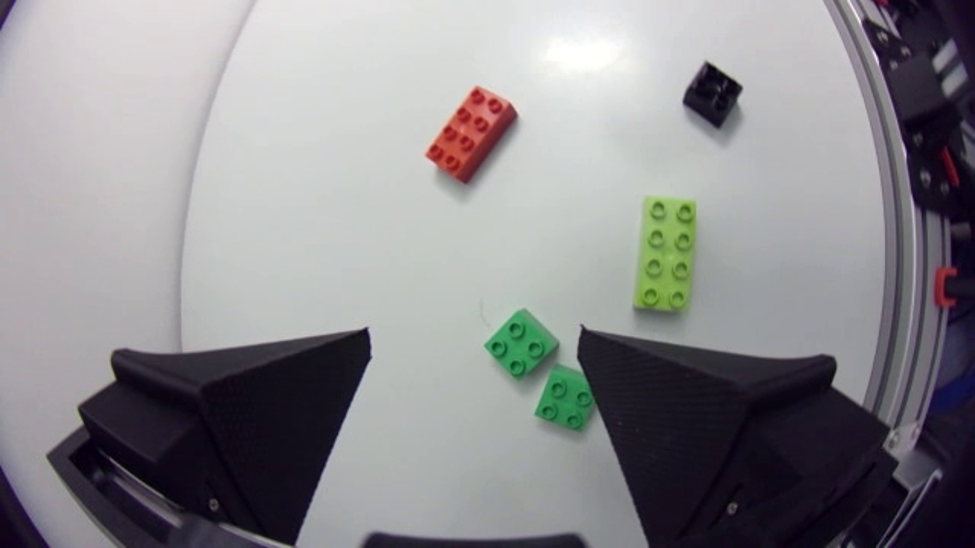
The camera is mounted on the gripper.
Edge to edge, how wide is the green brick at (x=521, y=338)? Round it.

0.03 m

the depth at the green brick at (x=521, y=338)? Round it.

0.20 m

